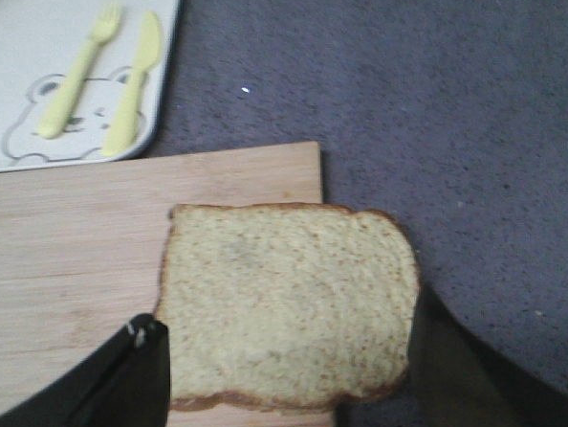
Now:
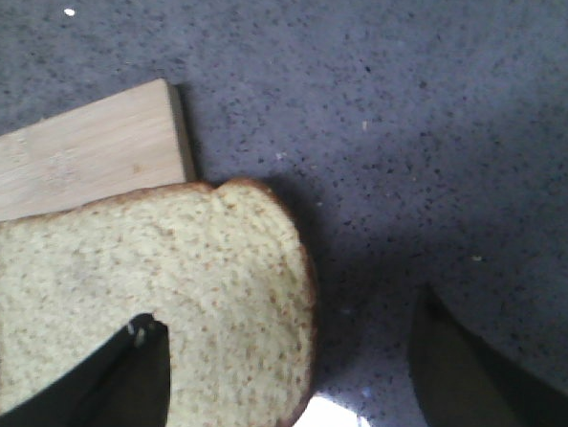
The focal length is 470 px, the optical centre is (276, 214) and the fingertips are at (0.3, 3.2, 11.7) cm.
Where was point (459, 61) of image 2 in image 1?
[534, 176]
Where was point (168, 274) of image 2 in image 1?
[310, 262]
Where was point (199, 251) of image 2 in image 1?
[336, 251]
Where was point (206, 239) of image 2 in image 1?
[342, 245]
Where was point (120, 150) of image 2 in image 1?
[275, 180]
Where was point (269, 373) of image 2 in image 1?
[379, 348]
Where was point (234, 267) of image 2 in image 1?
[362, 268]
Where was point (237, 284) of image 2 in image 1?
[362, 280]
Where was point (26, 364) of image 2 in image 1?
[181, 306]
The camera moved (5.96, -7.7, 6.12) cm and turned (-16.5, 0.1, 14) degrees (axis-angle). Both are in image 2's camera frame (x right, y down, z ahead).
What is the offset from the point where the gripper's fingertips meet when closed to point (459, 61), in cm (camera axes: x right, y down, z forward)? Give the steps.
Same point in image 1: (534, 176)
Lens distortion: small
With the camera's turn undone = (534, 176) rotated by (16.5, -0.1, -14) degrees = (520, -35)
Shift in y = -35 - 61 = -96 px
Pixels from centre = -35 - 214 = -249 px
Depth = (focal length × move down - pixels from centre × move ahead) / shift = (470 × (-7.7) - (-249) × 6.12) / (-96) = (-3619 - (-1523.88)) / (-96) = -2095.12 / (-96) = 21.8 cm
Right of the camera = (x - centre x) × depth / focal length = (459 - 276) × 21.8 / 470 = 8.5 cm
Down from the camera = (y - centre y) × depth / focal length = (61 - 214) × 21.8 / 470 = -7.1 cm
Offset = (right, down, depth) - fingertips = (8.5, -7.1, 21.8) - (0.3, 3.2, 11.7) = (8.2, -10.3, 10.1) cm
If I closed now, would that point be between the fingertips? no
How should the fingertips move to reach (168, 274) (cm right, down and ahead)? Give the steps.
Same point in image 1: (310, 262)
Lens distortion: small
With the camera's turn undone = (310, 262) rotated by (16.5, -0.1, -14) degrees = (304, 117)
Shift in y = 117 - 274 = -157 px
Pixels from centre = 117 - 214 = -97 px
Depth = (focal length × move down - pixels from centre × move ahead) / shift = (470 × (-7.7) - (-97) × 6.12) / (-157) = (-3619 - (-593.64)) / (-157) = -3025.36 / (-157) = 19.3 cm
Right of the camera = (x - centre x) × depth / focal length = (168 - 276) × 19.3 / 470 = -4.4 cm
Down from the camera = (y - centre y) × depth / focal length = (274 - 214) × 19.3 / 470 = 2.5 cm
Offset = (right, down, depth) - fingertips = (-4.4, 2.5, 19.3) - (0.3, 3.2, 11.7) = (-4.7, -0.7, 7.6) cm
If I closed now, would that point be between the fingertips? no
